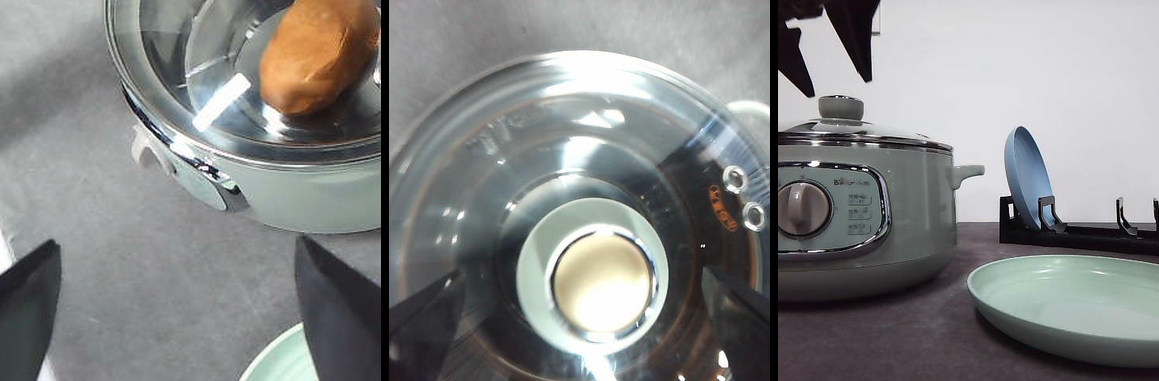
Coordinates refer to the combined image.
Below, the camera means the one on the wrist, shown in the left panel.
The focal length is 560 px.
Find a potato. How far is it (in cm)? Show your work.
Location: (319, 48)
Opposite edges: (281, 21), (359, 76)
Size in pixels = sqrt((359 - 281)^2 + (76 - 21)^2) = 95 px
Real size ≈ 6.0 cm
Distance = focal length * real size / size in pixels = 560 * 6.0 / 95 = 35.4 cm
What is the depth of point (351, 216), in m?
0.318
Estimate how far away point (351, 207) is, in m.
0.305
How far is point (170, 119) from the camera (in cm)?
30.5
